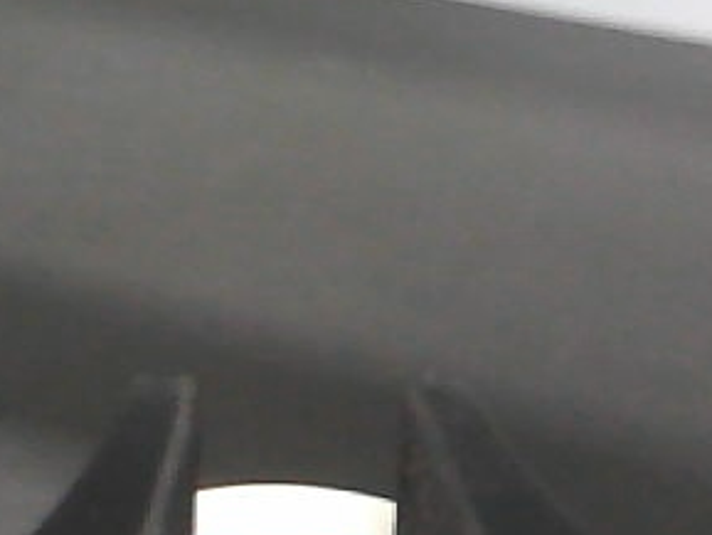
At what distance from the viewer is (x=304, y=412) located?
41.3cm

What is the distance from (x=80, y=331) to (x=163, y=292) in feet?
0.131

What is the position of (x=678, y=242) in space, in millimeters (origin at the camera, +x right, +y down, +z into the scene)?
(141, -11, 542)

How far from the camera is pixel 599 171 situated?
23.34 inches

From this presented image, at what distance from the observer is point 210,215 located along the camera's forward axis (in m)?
0.520

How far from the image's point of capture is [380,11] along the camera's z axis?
0.759m

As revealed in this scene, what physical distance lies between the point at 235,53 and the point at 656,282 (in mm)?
286

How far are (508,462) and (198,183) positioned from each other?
455mm

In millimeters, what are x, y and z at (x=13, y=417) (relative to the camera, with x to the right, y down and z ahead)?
(-111, 49, 396)

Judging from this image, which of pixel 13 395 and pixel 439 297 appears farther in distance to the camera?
pixel 439 297

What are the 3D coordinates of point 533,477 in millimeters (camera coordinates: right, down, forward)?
(56, 66, 400)

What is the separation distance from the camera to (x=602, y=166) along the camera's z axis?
59.8 cm

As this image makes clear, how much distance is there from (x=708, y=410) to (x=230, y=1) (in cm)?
42.6

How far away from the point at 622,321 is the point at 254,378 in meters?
0.150

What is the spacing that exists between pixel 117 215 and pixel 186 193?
0.036 m

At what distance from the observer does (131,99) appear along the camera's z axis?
61.4 cm

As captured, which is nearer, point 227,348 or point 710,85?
point 227,348

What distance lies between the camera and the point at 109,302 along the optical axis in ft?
1.499

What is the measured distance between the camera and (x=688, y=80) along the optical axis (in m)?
0.703

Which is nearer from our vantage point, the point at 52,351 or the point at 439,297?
the point at 52,351

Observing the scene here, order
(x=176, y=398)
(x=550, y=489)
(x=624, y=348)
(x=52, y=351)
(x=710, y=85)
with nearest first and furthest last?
(x=176, y=398)
(x=550, y=489)
(x=52, y=351)
(x=624, y=348)
(x=710, y=85)

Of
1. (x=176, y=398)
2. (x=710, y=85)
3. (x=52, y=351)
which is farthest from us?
(x=710, y=85)

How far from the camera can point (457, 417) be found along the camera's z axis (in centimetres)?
10.8
